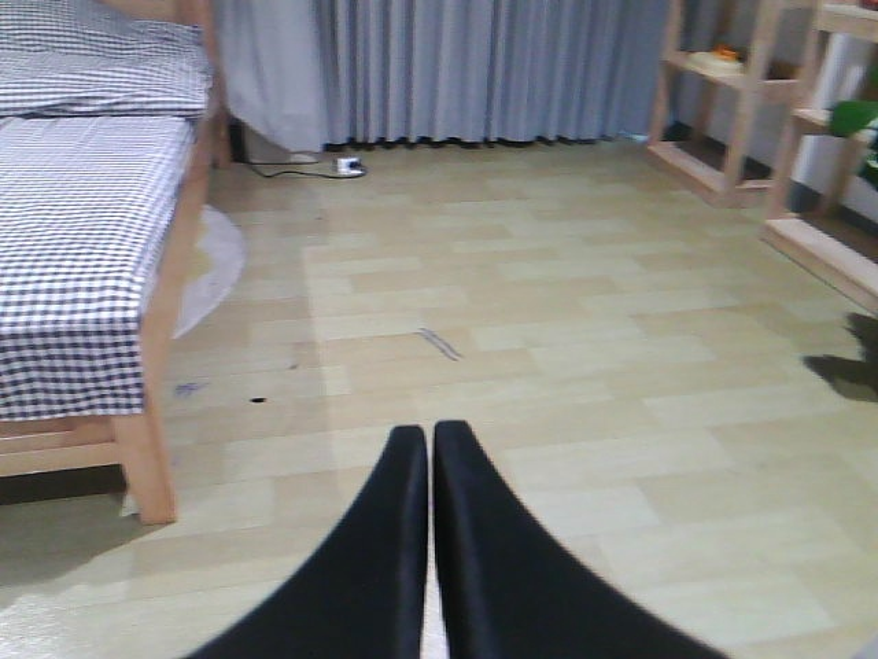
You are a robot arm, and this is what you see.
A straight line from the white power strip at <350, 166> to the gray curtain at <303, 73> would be 17 in long.
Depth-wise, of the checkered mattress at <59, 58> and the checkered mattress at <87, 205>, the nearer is the checkered mattress at <87, 205>.
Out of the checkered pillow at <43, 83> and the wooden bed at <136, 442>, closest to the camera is the wooden bed.
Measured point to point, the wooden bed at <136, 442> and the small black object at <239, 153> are 85 in apart.
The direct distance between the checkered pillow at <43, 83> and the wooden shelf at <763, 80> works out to 93 in.
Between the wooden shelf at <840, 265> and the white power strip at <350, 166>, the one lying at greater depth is the white power strip.
